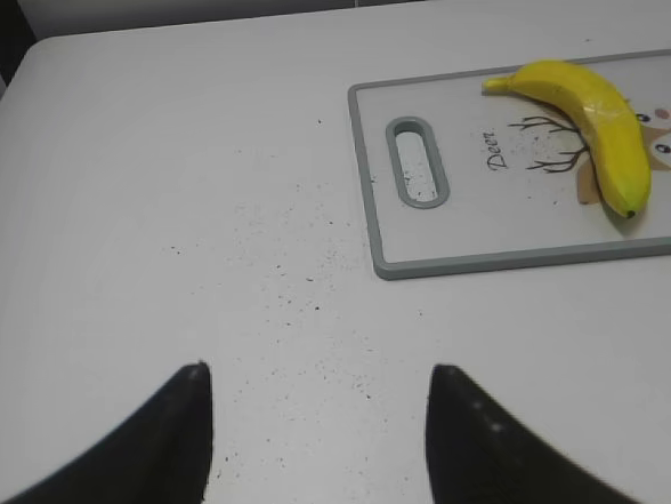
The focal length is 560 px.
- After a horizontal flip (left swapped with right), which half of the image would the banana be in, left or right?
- left
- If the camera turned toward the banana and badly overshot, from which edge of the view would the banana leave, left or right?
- left
